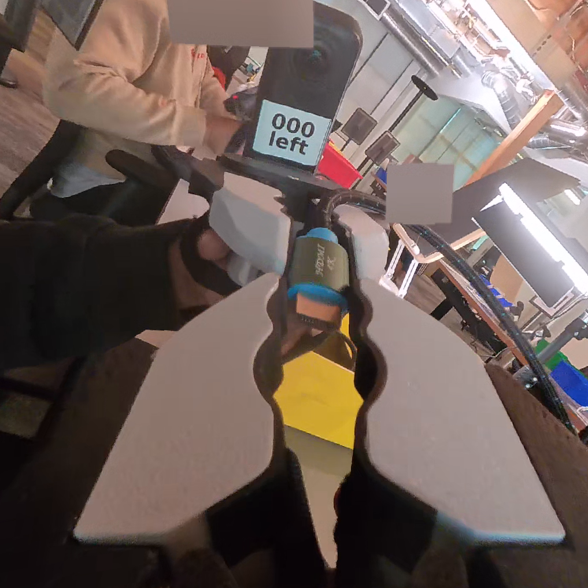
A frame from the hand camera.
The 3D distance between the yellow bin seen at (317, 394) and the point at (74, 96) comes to 71.0 cm.
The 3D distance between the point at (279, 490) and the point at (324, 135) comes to 22.6 cm.
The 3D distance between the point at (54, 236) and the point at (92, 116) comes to 63.4 cm.
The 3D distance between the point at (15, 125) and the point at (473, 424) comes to 271.7 cm.
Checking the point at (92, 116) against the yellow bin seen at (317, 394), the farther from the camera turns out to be the point at (92, 116).
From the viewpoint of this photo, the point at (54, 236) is 33.9 cm away.
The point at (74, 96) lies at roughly 84.9 cm from the camera.
